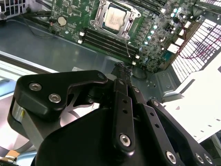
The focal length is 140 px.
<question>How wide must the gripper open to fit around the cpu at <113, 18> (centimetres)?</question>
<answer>3.9 cm.</answer>
